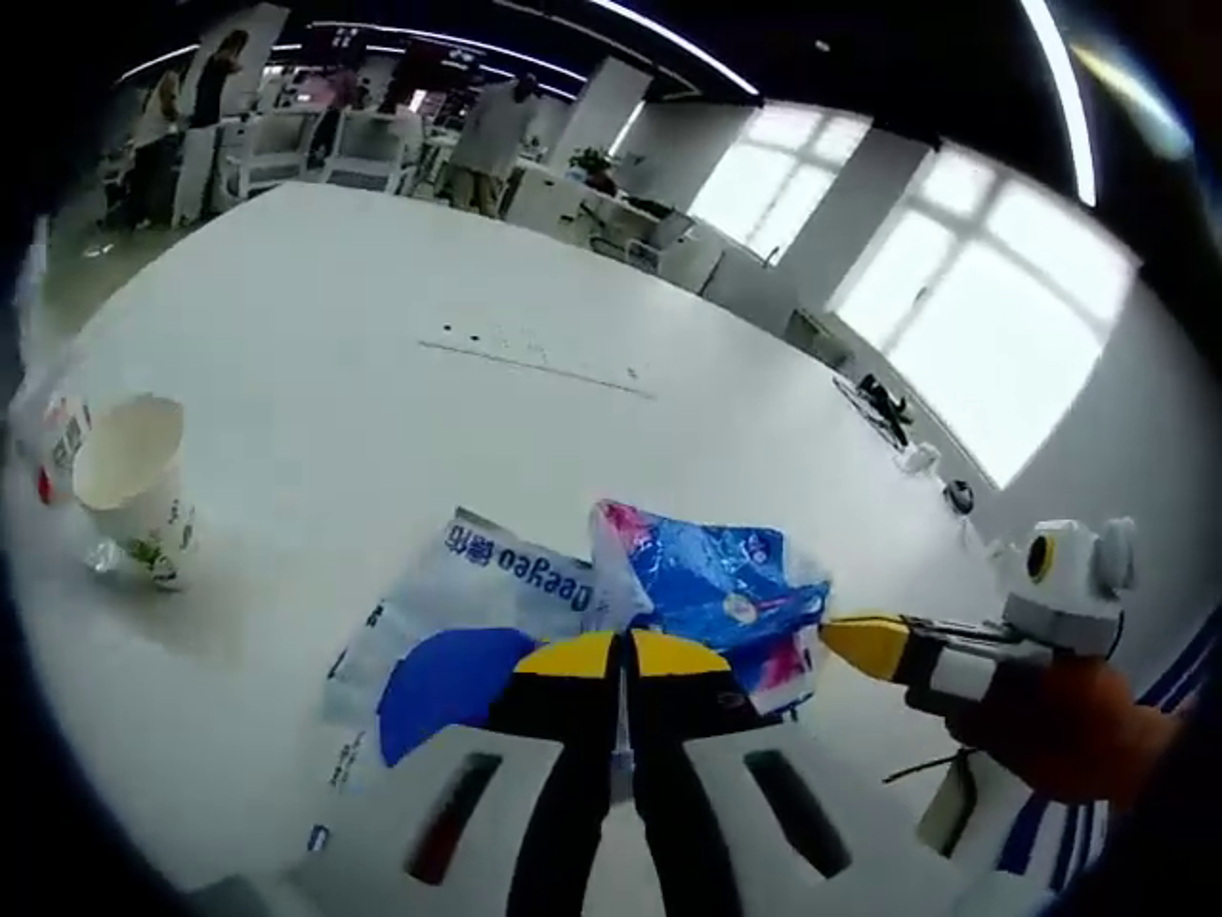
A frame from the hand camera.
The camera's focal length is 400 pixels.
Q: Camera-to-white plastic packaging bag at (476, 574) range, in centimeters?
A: 20.7 centimeters
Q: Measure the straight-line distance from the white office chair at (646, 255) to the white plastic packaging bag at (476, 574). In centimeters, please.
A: 314.4 centimeters
